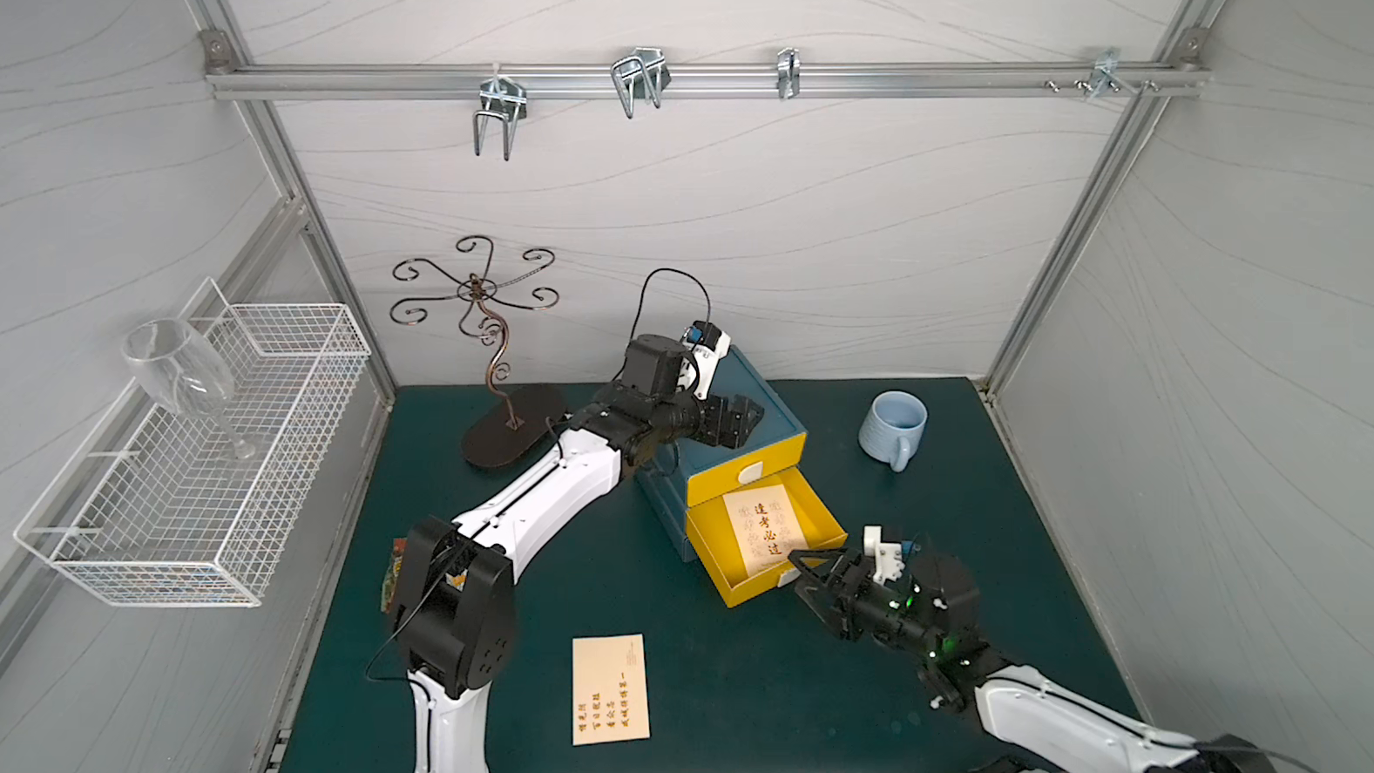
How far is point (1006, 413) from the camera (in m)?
1.267
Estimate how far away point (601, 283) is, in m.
1.111
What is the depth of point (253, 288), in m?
0.820
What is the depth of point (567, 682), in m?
0.874
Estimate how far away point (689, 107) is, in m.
0.862
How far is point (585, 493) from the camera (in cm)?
61.6
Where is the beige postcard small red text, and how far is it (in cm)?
(611, 701), 85.9 cm
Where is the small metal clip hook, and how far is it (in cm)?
(787, 77), 79.8 cm
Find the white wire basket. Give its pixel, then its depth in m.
(242, 416), 0.685 m
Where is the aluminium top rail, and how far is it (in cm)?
(248, 82), 79.5 cm
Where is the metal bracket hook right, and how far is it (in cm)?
(1105, 72), 78.3 cm
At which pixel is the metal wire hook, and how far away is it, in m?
(646, 71), 0.770 m
